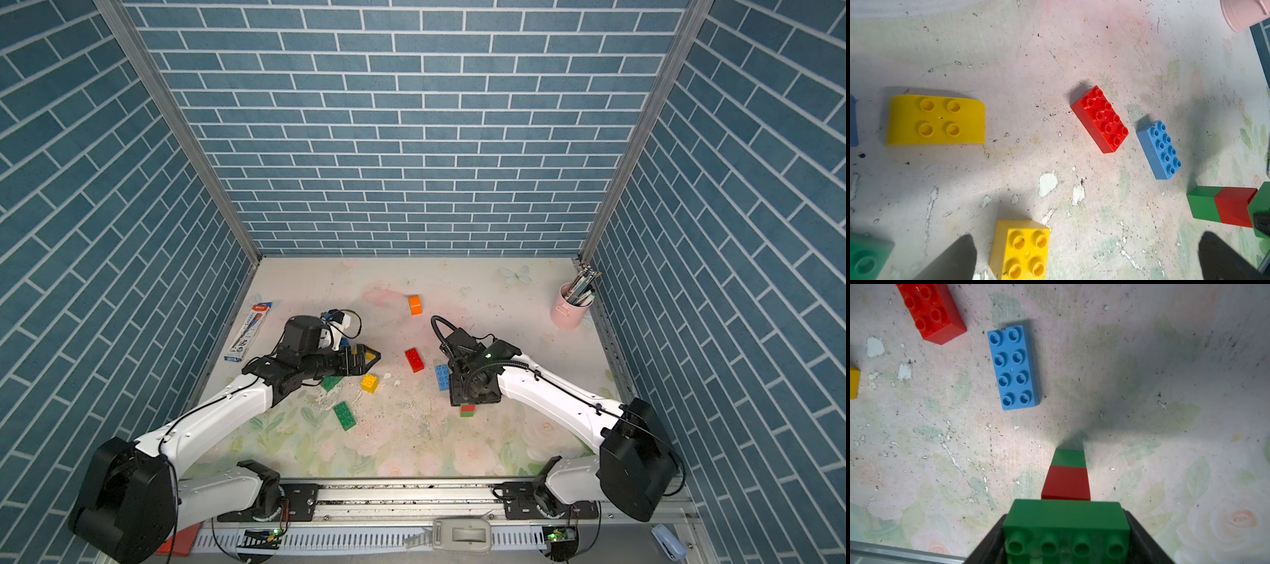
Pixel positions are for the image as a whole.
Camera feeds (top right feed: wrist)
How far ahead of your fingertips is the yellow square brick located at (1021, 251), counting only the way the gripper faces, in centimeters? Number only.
3.4
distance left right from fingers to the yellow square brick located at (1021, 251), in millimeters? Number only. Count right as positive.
-45
